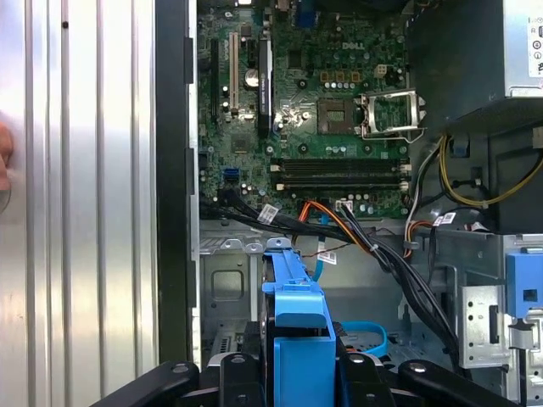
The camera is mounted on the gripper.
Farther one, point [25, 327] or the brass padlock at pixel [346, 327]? I can't see the brass padlock here.
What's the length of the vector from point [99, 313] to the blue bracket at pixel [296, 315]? That's roughly 34.7cm.
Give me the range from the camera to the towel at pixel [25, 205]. No towel in view, so I can't say.
